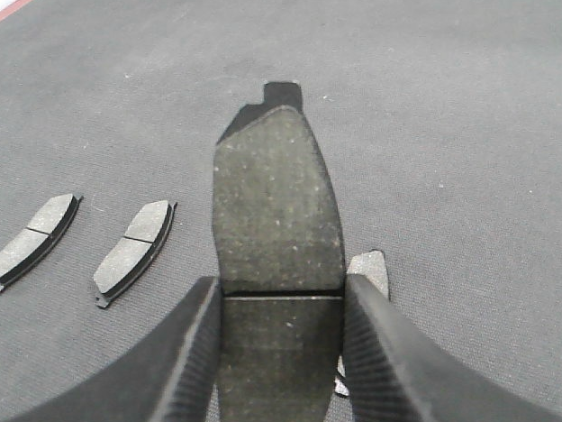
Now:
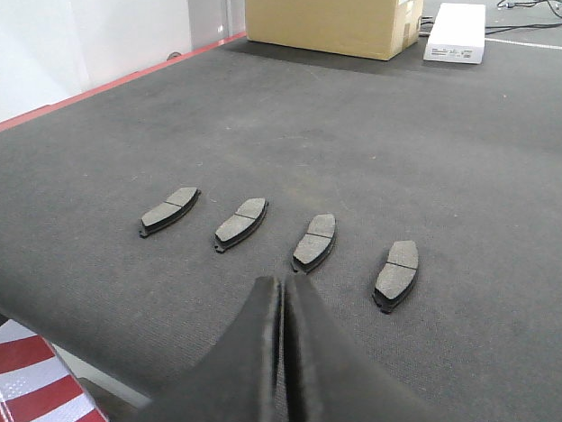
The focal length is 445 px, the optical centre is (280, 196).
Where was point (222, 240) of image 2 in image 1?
[103, 291]
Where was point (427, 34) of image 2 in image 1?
out of view
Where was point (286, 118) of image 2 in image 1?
[207, 46]
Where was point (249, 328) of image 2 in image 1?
on the gripper
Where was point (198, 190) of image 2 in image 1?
[77, 197]
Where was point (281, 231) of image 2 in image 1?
[193, 253]
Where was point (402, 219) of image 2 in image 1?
[364, 205]
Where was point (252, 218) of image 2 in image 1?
[148, 241]
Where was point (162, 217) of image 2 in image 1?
[20, 259]
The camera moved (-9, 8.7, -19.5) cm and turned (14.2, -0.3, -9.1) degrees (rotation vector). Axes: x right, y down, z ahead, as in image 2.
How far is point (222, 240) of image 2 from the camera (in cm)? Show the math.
Same point in image 1: (103, 291)
Lens distortion: small
Without the rotation = (103, 291) rotated by (-14.2, 0.3, 9.1) degrees = (69, 382)
Shift in x = 69 - 222 = -153 px
Pixels from centre = 69 - 280 = -211 px
Depth = (focal length * move right - pixels from centre * move ahead) / shift = (445 * (-9) - (-211) * (-19.5)) / (-153) = (-4005 - 4114.5) / (-153) = -8119.5 / (-153) = 53.1 cm
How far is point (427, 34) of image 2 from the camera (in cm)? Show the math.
Same point in image 1: out of view, so can't triangulate
Depth by eye ~ 138.6 cm
